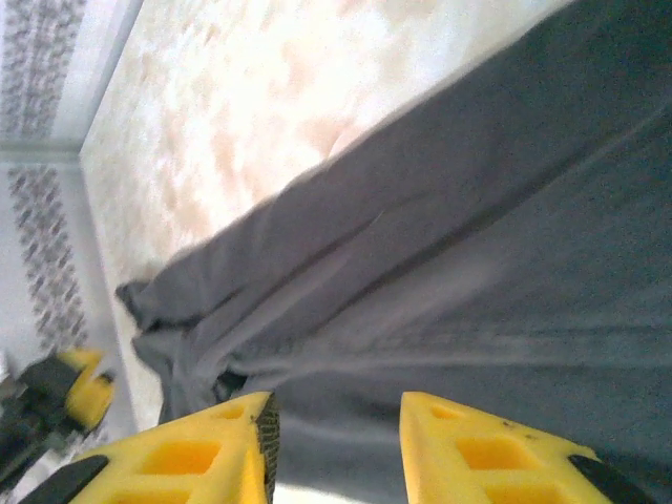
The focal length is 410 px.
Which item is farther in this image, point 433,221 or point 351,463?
point 351,463

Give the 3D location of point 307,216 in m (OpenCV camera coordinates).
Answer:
(-0.019, -0.026, 0.272)

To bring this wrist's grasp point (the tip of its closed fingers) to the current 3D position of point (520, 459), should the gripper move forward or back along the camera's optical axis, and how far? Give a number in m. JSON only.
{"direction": "back", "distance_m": 0.026}

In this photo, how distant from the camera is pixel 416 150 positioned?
20.6 cm

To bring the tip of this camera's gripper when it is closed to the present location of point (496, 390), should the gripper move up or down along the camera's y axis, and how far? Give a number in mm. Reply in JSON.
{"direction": "down", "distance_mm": 27}

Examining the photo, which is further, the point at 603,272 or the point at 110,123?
the point at 110,123

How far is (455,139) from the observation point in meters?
0.190

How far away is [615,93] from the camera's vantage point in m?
0.142

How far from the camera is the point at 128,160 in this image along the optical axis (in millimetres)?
532

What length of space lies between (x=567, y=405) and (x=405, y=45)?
0.180 meters

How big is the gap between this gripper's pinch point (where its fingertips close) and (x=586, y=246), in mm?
120

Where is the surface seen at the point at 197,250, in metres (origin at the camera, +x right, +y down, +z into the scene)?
(-0.133, -0.006, 0.398)

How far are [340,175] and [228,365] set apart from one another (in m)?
0.176

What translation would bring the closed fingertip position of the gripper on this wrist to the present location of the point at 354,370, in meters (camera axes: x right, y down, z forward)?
(0.011, 0.035, 0.163)

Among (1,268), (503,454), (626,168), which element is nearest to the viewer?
(503,454)

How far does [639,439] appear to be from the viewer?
0.495 feet

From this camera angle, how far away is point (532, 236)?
0.559 ft

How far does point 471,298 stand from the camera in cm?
19.4

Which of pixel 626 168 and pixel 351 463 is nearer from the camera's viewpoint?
pixel 626 168

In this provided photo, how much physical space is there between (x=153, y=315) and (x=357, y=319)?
0.312 metres

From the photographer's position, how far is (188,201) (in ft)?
1.357

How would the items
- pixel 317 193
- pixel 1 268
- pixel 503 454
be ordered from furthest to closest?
pixel 1 268
pixel 317 193
pixel 503 454

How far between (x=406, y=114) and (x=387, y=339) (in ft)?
0.387

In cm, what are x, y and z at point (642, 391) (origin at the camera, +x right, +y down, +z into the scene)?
(11.1, 4.9, 14.9)

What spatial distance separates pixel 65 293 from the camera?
707mm

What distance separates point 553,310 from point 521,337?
20 mm

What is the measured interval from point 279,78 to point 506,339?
0.217 meters
